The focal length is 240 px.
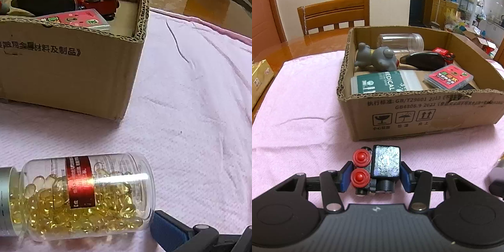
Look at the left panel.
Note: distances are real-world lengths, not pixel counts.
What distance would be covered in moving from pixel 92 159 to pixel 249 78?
10.10 inches

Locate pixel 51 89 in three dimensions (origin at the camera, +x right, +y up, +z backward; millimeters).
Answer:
(-53, 27, -169)

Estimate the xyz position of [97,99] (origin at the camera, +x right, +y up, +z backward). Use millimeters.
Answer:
(-20, 19, -173)

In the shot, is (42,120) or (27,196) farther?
(42,120)

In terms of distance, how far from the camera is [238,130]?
0.720 ft

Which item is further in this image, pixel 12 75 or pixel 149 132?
pixel 149 132

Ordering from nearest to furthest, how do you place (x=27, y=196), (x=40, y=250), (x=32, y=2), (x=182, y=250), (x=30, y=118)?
(x=182, y=250)
(x=27, y=196)
(x=40, y=250)
(x=30, y=118)
(x=32, y=2)

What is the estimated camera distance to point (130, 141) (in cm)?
18.7

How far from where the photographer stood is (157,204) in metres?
0.16

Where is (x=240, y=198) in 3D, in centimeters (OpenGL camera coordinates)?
(9.5, -5.4, -17.4)

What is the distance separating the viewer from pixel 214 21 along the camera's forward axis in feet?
1.28

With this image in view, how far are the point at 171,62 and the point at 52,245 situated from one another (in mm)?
221

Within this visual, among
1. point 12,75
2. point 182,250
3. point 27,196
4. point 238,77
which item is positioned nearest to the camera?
point 182,250

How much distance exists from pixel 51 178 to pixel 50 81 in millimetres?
84

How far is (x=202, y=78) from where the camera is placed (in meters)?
0.26

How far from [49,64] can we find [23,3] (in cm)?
16.1

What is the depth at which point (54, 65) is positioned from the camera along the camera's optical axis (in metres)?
0.15

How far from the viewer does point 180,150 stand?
0.19 m

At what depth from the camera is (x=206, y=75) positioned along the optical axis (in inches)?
10.37

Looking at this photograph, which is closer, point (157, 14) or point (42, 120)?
point (42, 120)

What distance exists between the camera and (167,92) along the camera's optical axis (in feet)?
0.76

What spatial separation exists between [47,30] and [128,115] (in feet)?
0.32
